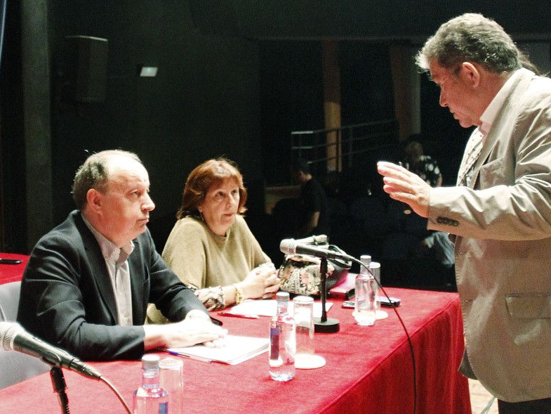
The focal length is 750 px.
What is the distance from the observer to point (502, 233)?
65.8 inches

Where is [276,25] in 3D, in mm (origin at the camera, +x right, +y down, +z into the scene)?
(7, -1557, 6453)

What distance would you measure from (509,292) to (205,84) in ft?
17.3

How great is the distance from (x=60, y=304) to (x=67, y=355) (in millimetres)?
827

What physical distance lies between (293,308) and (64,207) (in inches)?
165

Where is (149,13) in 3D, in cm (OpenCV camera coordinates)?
(-107, -164, 640)

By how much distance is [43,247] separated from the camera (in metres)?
2.13

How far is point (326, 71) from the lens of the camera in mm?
6349

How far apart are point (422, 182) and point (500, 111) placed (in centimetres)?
28

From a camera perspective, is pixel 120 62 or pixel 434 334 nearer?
pixel 434 334

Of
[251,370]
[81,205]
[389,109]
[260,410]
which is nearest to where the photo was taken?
[260,410]

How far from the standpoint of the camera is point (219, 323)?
8.13 feet

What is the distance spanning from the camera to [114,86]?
620 centimetres

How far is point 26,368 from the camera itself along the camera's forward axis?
80.2 inches

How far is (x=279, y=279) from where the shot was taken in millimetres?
2915

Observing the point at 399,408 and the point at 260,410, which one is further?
the point at 399,408

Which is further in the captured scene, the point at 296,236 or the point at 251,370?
the point at 296,236

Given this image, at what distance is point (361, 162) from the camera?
629cm

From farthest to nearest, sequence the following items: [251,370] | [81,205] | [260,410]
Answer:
[81,205]
[251,370]
[260,410]

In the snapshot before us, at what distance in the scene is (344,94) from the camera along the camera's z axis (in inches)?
249

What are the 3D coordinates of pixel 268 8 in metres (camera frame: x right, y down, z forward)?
(-0.06, -1.71, 6.45)

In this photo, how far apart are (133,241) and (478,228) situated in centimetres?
122

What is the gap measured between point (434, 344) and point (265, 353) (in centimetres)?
73
